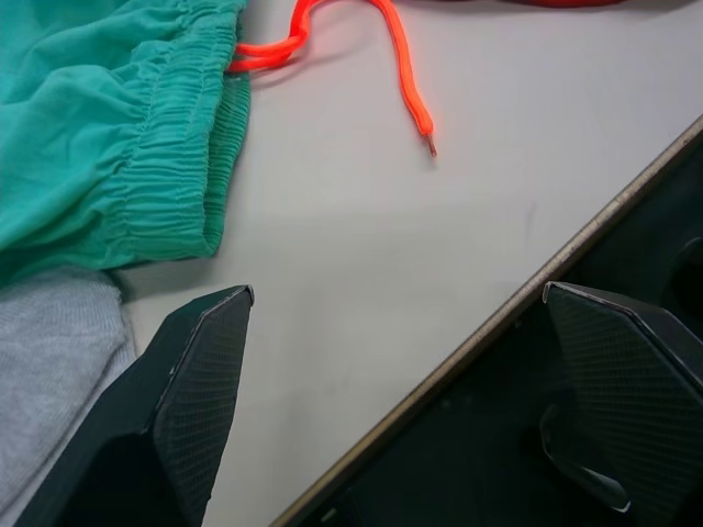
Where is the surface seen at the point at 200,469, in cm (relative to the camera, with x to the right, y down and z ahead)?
(-2.4, 3.2, 6.7)

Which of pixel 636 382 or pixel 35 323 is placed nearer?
pixel 636 382

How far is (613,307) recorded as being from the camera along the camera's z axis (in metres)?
0.076

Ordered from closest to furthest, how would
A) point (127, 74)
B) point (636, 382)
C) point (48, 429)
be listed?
1. point (636, 382)
2. point (48, 429)
3. point (127, 74)

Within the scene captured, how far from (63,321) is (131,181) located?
5.2 centimetres

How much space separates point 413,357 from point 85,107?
0.477 feet

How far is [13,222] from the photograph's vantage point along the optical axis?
5.47 inches

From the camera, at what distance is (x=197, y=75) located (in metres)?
0.165

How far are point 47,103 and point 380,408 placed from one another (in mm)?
155

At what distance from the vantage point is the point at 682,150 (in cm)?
14.6

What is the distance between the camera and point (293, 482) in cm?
12.7

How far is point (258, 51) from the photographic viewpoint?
18.6 cm

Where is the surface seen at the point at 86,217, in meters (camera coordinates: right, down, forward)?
(-0.089, -0.015, 0.144)

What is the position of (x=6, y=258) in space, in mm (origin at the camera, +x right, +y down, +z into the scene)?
(-119, -1, 147)

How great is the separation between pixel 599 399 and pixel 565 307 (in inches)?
0.82

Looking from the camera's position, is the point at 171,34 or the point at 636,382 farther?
the point at 171,34

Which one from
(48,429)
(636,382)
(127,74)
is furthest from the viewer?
(127,74)

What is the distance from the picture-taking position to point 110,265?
0.150 metres

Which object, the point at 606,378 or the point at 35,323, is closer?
the point at 606,378

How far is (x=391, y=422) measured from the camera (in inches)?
5.15

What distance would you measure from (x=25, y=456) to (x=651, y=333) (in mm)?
155

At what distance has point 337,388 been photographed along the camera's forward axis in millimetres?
136
